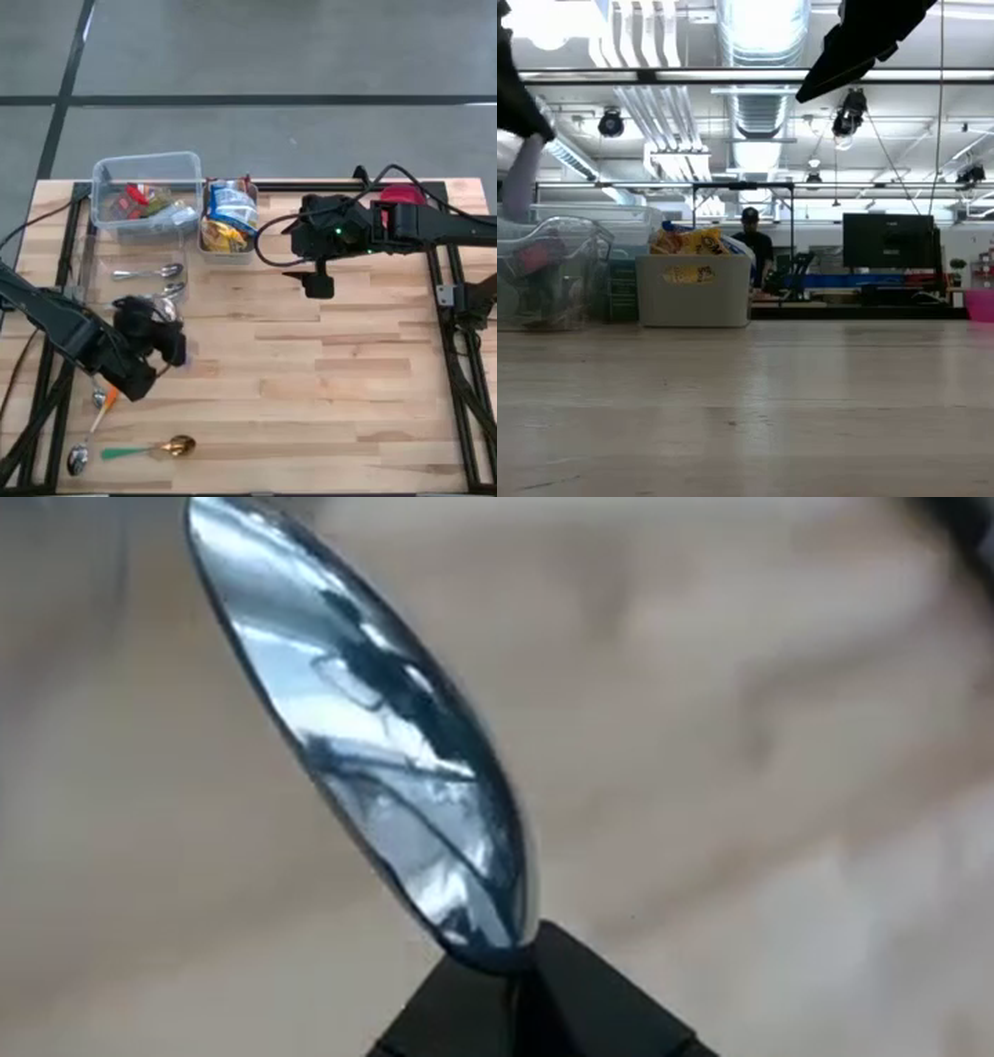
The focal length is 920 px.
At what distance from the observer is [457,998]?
0.275ft

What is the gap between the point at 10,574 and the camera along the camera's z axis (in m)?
0.256

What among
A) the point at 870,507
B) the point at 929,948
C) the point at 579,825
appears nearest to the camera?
the point at 579,825

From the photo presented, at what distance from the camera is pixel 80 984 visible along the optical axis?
0.712 ft

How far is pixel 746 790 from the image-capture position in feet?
1.286

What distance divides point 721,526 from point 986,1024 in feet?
0.855

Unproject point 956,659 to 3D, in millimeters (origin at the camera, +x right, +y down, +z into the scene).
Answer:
(257, -66, 543)

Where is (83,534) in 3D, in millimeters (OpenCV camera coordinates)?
(-128, -75, 275)

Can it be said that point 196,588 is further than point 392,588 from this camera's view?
No

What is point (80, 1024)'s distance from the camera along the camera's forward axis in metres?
0.213

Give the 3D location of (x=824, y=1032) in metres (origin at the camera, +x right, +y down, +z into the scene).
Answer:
(0.121, 0.096, 0.350)

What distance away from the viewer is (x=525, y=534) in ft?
1.283

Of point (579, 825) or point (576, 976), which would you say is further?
point (579, 825)

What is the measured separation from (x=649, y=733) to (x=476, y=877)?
0.286 m

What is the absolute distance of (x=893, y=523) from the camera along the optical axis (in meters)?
0.582

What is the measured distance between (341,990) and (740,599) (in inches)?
11.58

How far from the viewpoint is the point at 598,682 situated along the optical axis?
1.224 ft

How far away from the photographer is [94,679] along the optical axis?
25.6 cm

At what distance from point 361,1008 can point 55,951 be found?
0.274 ft

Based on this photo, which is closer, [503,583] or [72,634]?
[72,634]

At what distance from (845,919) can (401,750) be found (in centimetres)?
33.1

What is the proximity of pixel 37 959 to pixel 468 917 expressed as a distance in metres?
0.164

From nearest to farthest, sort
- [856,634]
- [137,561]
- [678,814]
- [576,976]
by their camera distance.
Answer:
[576,976], [137,561], [678,814], [856,634]
